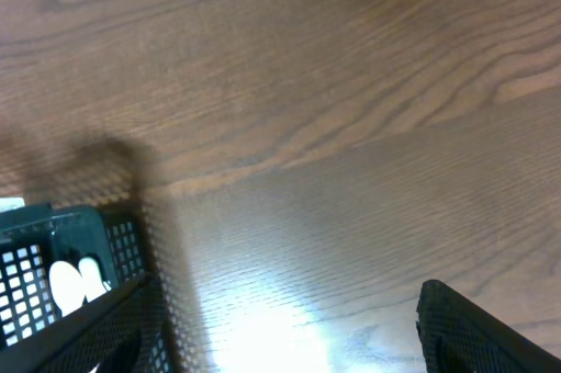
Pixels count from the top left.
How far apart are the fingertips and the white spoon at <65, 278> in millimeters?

363mm

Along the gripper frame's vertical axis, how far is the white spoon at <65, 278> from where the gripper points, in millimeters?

179mm down

